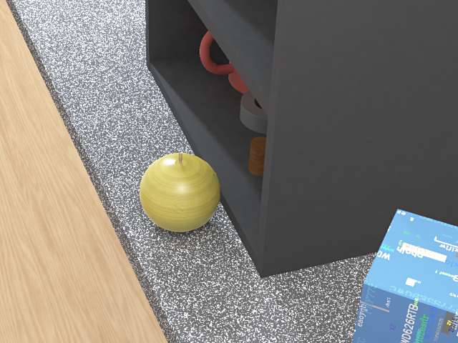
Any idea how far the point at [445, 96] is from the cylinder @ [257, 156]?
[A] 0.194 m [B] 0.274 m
[A] 0.194 m
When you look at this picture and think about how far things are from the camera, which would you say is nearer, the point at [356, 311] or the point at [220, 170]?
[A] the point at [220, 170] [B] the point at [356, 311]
[B] the point at [356, 311]
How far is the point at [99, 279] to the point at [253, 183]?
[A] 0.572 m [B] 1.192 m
[B] 1.192 m
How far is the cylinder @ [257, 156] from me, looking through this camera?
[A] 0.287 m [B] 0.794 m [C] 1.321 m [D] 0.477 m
[B] 0.794 m
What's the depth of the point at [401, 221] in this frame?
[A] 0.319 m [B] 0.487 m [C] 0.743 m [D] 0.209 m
[B] 0.487 m
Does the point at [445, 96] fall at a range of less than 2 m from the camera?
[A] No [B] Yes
[B] Yes
